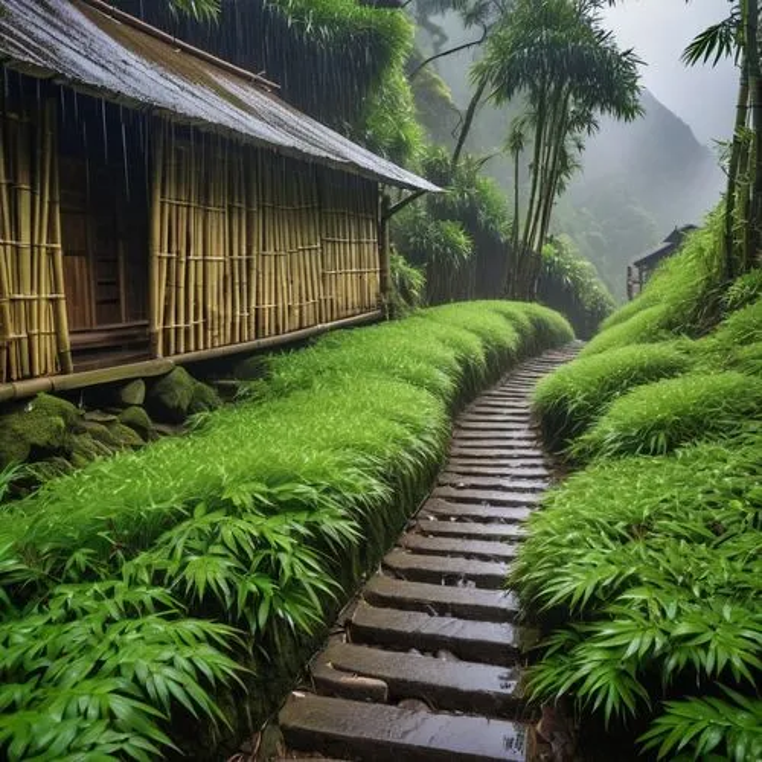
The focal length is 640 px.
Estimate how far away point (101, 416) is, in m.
5.746
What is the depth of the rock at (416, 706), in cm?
329.4
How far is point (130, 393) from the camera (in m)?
6.098
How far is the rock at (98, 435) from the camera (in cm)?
550.4
